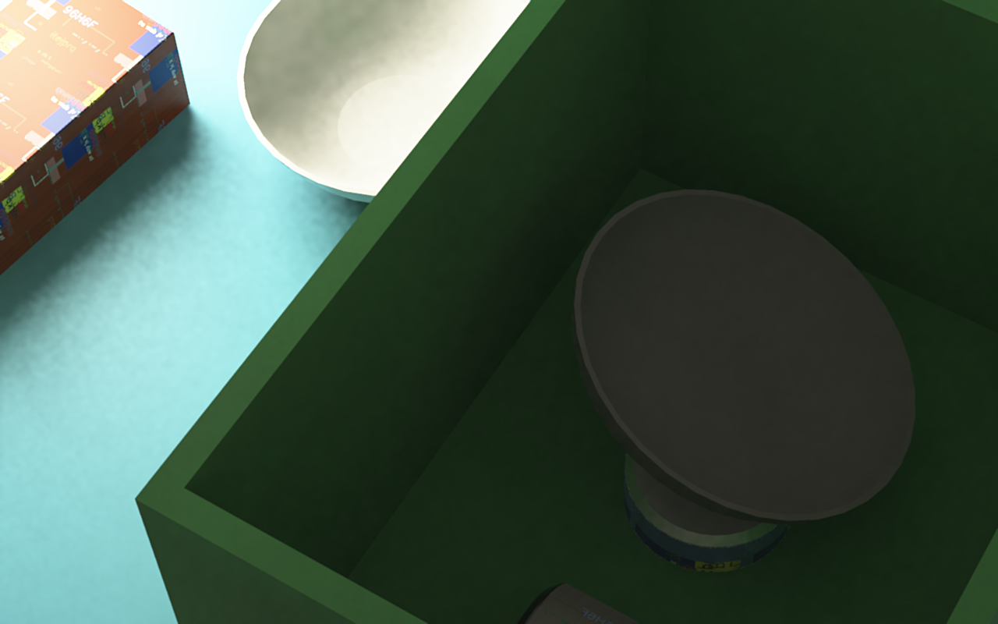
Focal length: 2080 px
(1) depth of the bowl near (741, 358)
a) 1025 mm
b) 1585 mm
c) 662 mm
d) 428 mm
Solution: a
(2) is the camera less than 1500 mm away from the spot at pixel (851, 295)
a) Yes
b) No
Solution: a
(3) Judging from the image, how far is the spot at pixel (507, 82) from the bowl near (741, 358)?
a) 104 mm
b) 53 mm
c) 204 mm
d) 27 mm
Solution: c
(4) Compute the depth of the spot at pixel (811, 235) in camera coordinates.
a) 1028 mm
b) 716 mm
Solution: a
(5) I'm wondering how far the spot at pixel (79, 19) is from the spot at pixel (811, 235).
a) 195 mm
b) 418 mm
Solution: b
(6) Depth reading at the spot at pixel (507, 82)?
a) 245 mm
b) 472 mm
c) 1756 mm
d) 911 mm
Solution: d
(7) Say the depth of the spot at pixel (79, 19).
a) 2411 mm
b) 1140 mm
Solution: b
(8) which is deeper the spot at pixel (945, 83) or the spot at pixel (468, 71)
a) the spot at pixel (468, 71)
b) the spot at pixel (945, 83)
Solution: a
